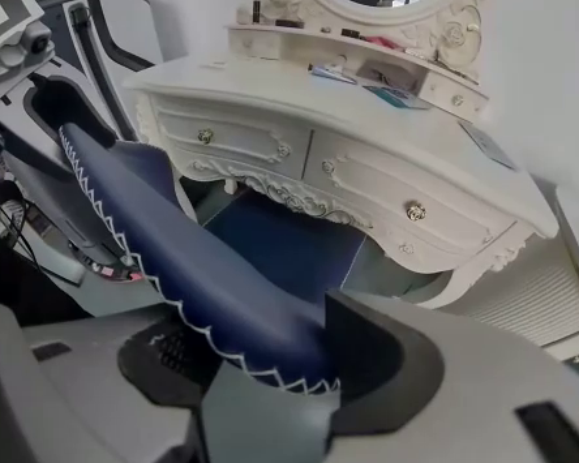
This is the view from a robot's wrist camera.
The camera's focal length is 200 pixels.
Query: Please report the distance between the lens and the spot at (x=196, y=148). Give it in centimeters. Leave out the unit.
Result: 38
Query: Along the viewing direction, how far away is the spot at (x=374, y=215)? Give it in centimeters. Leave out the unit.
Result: 36
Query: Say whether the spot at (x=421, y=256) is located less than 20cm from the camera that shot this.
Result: no
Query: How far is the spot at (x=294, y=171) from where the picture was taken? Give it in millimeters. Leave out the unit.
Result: 365
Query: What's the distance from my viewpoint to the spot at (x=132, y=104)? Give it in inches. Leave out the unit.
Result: 18
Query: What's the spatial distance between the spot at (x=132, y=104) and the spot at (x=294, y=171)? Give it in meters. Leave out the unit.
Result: 0.61
